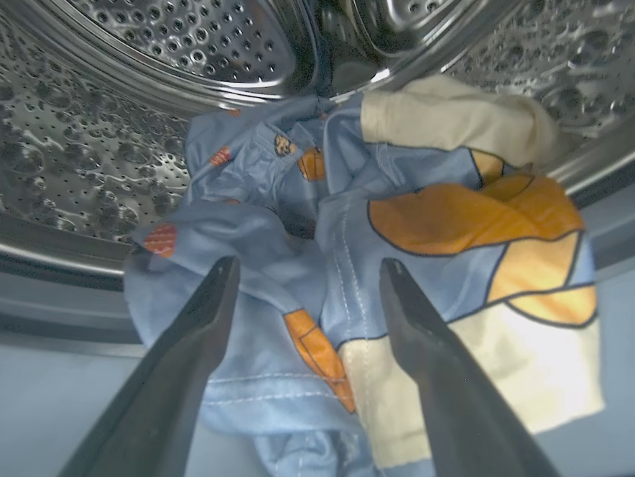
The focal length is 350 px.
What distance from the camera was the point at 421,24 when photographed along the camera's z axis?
319 millimetres

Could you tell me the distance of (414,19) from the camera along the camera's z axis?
0.315 m

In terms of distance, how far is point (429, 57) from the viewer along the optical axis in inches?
13.21

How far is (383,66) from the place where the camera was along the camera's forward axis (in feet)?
1.136

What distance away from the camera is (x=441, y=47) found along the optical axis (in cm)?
32.7

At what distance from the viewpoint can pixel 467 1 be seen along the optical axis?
0.295 metres
